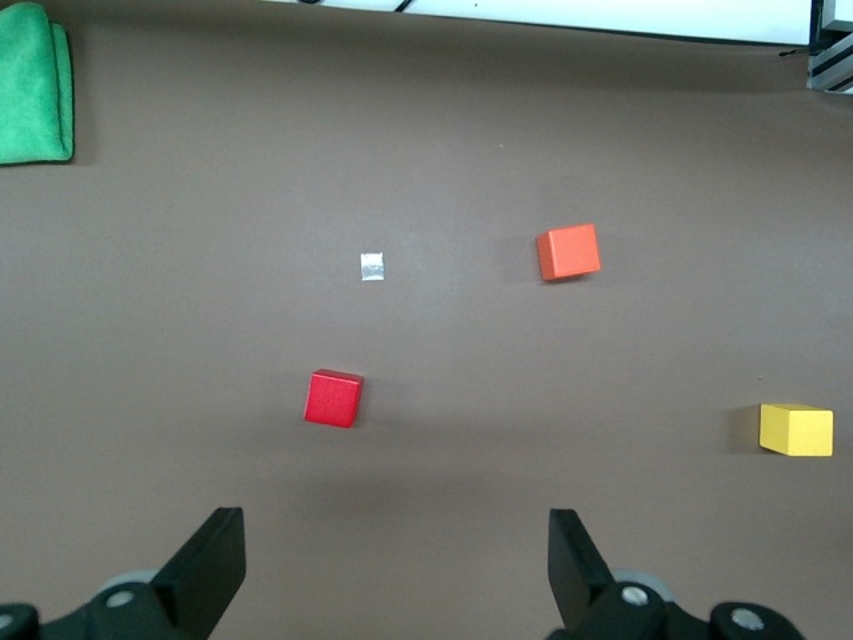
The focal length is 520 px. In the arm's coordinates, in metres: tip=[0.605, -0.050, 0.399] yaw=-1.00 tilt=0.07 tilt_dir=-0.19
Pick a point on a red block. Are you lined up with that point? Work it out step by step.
Red block: at (333, 390)
Going straight down, the gripper lands at: (404, 369)
Error right in the image ≈ -0.071 m
Error up in the image ≈ -0.014 m
Image right, in the arm's axes = (cos(yaw), sin(yaw)) = (cos(-1.00), sin(-1.00)) = (0.540, -0.841)
Image up, in the arm's axes = (-sin(yaw), cos(yaw)) = (0.841, 0.540)
Move = error right × image right + error up × image up = -0.071 × (0.540, -0.841) + (-0.014) × (0.841, 0.540) = (-0.050, 0.052) m
Target = tip + move = (0.605, -0.050) + (-0.050, 0.052) = (0.555, 0.002) m
Length of the move = √((-0.050)² + 0.052²) = 0.072 m
Lined up (within 0.02 m)? 0.072 ≥ 0.02, so no
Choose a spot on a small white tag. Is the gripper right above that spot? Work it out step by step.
Small white tag: at (371, 260)
Going straight down, the gripper lands at: (404, 369)
Error right in the image ≈ -0.034 m
Error up in the image ≈ 0.121 m
Image right, in the arm's axes = (cos(yaw), sin(yaw)) = (cos(-1.00), sin(-1.00)) = (0.540, -0.841)
Image up, in the arm's axes = (-sin(yaw), cos(yaw)) = (0.841, 0.540)
Move = error right × image right + error up × image up = -0.034 × (0.540, -0.841) + 0.121 × (0.841, 0.540) = (0.083, 0.094) m
Target = tip + move = (0.605, -0.050) + (0.083, 0.094) = (0.688, 0.044) m
Length of the move = √(0.083² + 0.094²) = 0.125 m
Lined up (within 0.02 m)? 0.125 ≥ 0.02, so no
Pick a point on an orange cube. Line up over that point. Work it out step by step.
Orange cube: at (569, 247)
Going straight down, the gripper lands at: (404, 369)
Error right in the image ≈ 0.172 m
Error up in the image ≈ 0.127 m
Image right, in the arm's axes = (cos(yaw), sin(yaw)) = (cos(-1.00), sin(-1.00)) = (0.540, -0.841)
Image up, in the arm's axes = (-sin(yaw), cos(yaw)) = (0.841, 0.540)
Move = error right × image right + error up × image up = 0.172 × (0.540, -0.841) + 0.127 × (0.841, 0.540) = (0.200, -0.076) m
Target = tip + move = (0.605, -0.050) + (0.200, -0.076) = (0.805, -0.126) m
Length of the move = √(0.200² + (-0.076)²) = 0.214 m
Lined up already (within 0.02 m)? 0.214 ≥ 0.02, so no
